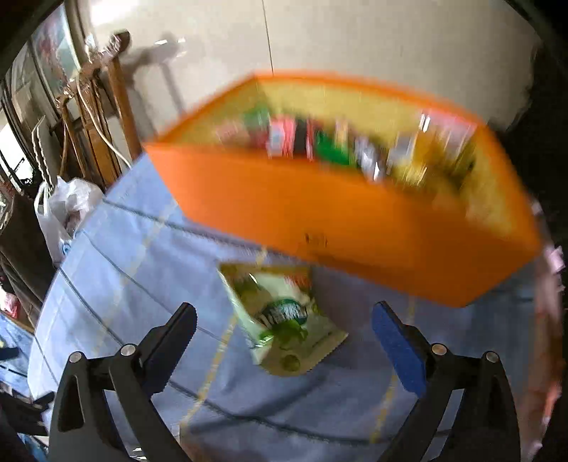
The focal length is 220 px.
- Would you say the spot at column 359, row 375 is behind the spot at column 169, row 103, depth-wise, from the camera's view?
- No
- how far apart the spot at column 360, row 395 and the spot at column 169, row 103
- Roughly 727 mm
- What's the distance from my viewpoint to the spot at column 382, row 68?
- Roughly 263 mm
- Between the spot at column 358, row 305 and the spot at column 326, row 405, what's closest to the camera?
- The spot at column 326, row 405
- Determine the distance from the spot at column 382, row 68 to the spot at column 359, row 375.
- Roughly 459 mm
- Tell me the distance between the spot at column 326, row 405 and the spot at column 358, row 305.
- Roughly 116 mm
